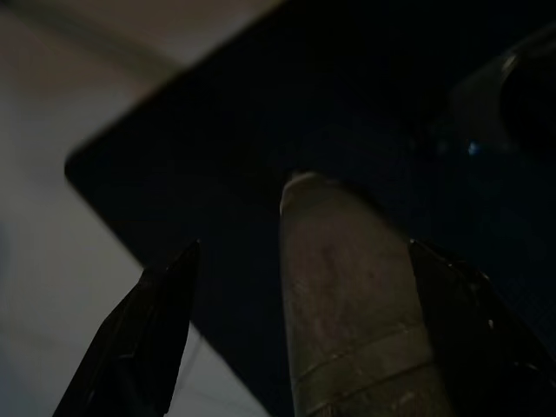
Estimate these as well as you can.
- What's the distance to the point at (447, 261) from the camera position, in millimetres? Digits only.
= 88
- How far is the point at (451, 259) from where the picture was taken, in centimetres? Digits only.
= 8.9
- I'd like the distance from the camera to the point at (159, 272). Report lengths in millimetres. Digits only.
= 98
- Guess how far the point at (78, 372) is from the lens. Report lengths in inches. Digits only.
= 2.7
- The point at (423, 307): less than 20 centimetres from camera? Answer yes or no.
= Yes.
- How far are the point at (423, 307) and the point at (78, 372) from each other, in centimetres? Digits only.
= 8.7
